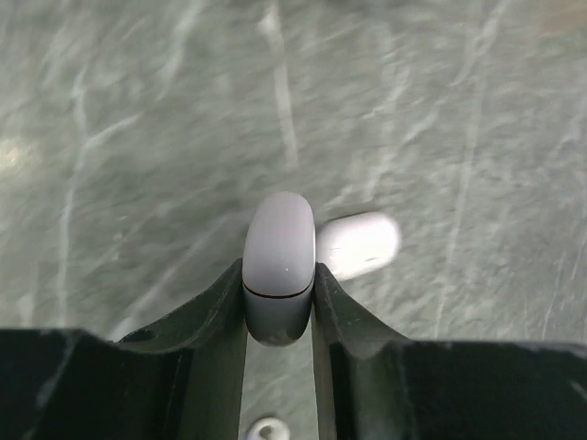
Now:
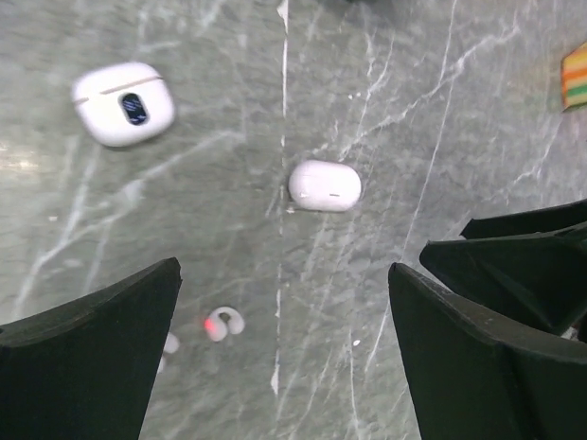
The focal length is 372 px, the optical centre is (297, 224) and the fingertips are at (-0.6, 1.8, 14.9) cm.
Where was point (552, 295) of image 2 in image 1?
out of view
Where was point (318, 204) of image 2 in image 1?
[353, 274]
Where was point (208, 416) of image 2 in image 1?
out of view
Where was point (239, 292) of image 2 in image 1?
[275, 396]
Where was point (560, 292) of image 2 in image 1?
out of view
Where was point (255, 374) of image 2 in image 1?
out of view
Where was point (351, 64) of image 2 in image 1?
[365, 71]
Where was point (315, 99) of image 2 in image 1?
[328, 134]
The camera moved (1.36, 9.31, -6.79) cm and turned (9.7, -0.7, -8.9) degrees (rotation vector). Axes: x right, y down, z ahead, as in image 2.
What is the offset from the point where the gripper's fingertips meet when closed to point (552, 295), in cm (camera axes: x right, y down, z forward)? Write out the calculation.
In image 1: out of view, so can't triangulate
Depth by eye ≈ 17.5 cm
Right of the camera = (x - centre x) · depth / focal length = (552 - 297) · 17.5 / 372 = 12.0 cm
Down from the camera = (y - centre y) · depth / focal length = (295 - 224) · 17.5 / 372 = 3.3 cm
Offset = (right, down, depth) - fingertips = (12.0, 3.3, 17.5) - (-0.6, 1.8, 14.9) = (12.6, 1.5, 2.6) cm
Is that point where the fingertips would close? no
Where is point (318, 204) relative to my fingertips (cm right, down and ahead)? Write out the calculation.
In image 1: (353, 274)
Lens distortion: small
Corrected for the turn = (353, 274) rotated by (-9.7, 0.7, 8.9) degrees = (346, 349)
Parallax in y = 349 - 204 = 145 px
Pixels from centre = 349 - 224 = 125 px
Depth = (focal length · move down - pixels from centre · move ahead) / parallax = (372 · 9.31 - 125 · (-6.79)) / 145 = (3463.32 - (-848.75)) / 145 = 4312.07 / 145 = 29.7 cm
Right of the camera = (x - centre x) · depth / focal length = (318 - 297) · 29.7 / 372 = 1.7 cm
Down from the camera = (y - centre y) · depth / focal length = (204 - 224) · 29.7 / 372 = -1.6 cm
Offset = (right, down, depth) - fingertips = (1.7, -1.6, 29.7) - (-0.6, 1.8, 14.9) = (2.3, -3.4, 14.8) cm
Is that point where the fingertips would close? no
